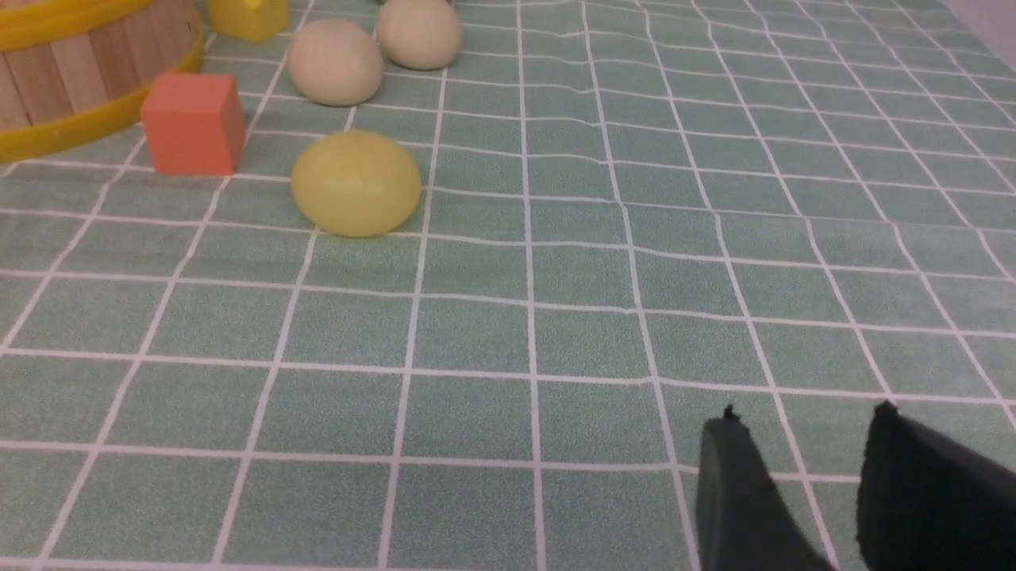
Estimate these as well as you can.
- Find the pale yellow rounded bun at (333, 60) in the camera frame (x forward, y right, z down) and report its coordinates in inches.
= (15.5, -4.0, -5.1)
